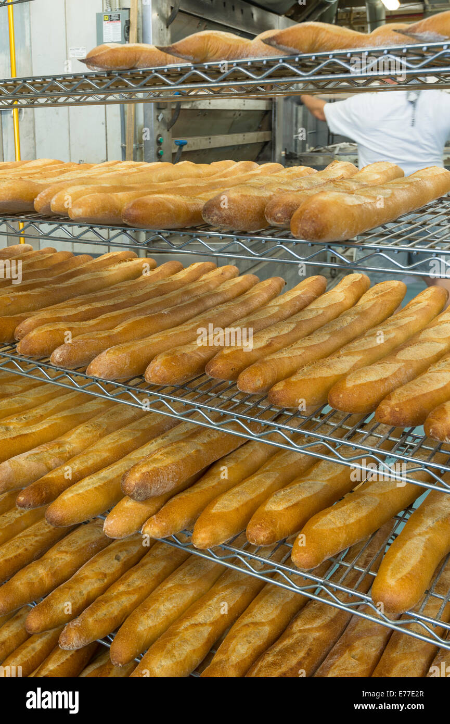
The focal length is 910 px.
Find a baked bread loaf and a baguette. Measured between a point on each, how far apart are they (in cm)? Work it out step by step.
Baked bread loaf: at (286, 334), depth ≈ 173.8 cm
Baguette: at (121, 317), depth ≈ 186.8 cm
Gap across the image ≈ 33.3 cm
Depth gap = 186.8 - 173.8 = 13.0 cm
Straight-line distance = sqrt(gap across the image^2 + depth gap^2) = sqrt(33.3^2 + 13.0^2) = 35.7 cm
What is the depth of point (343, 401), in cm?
150.8
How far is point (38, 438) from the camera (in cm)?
182.1
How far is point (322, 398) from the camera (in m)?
1.563
